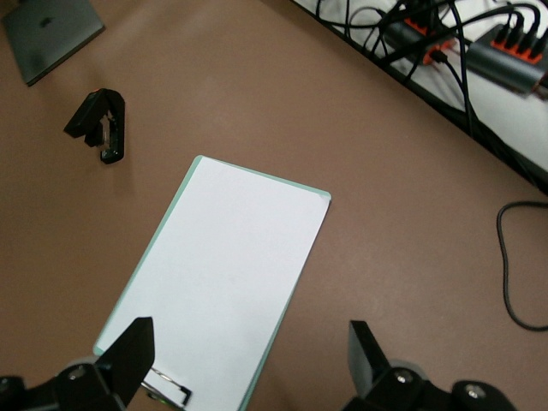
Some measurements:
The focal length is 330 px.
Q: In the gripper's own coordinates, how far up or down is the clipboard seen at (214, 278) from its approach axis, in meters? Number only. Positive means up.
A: -0.062
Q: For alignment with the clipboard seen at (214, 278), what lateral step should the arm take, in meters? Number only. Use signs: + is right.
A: -0.066
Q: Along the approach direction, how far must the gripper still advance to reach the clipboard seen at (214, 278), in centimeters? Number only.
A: 25.6
